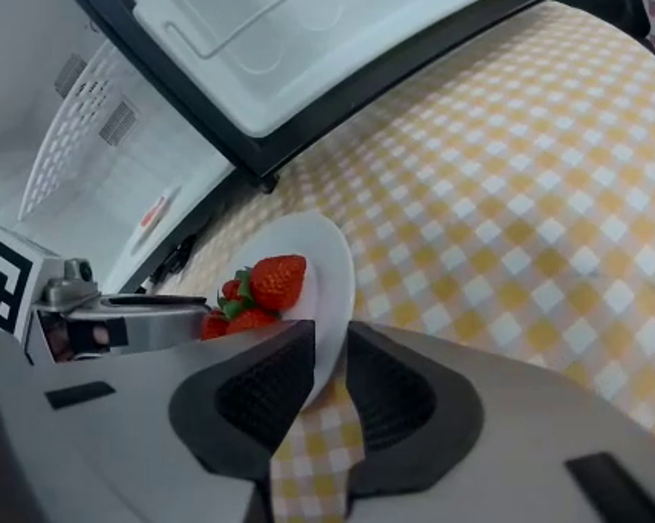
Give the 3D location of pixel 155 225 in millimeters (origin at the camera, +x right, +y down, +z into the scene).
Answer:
(-263, -44, 305)

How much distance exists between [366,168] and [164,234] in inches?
11.13

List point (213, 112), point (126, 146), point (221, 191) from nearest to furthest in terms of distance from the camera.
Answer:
1. point (213, 112)
2. point (221, 191)
3. point (126, 146)

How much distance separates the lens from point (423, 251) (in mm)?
114

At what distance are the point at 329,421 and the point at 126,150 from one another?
0.553 metres

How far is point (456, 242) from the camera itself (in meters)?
0.104

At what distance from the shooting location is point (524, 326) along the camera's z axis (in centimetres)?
7.3

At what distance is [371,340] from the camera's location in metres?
0.095

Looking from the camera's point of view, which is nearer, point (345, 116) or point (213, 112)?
point (213, 112)

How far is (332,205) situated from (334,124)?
0.082m

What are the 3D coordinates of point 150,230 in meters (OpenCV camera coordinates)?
(-0.270, -0.037, 0.304)

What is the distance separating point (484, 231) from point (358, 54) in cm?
13.6

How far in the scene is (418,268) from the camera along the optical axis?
11.1 centimetres

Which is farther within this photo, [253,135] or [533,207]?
[253,135]

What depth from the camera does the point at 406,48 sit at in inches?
5.53

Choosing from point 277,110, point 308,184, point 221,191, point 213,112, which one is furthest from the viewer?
point 221,191

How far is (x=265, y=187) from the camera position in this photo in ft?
0.793

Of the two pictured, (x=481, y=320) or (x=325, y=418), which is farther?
(x=325, y=418)

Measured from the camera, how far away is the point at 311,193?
0.667 feet

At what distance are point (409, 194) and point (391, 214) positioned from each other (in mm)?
17

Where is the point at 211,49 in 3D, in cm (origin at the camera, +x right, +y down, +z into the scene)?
(-7.2, -12.4, 9.4)

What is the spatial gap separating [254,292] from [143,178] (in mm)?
474

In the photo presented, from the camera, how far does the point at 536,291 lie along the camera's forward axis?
0.243 feet
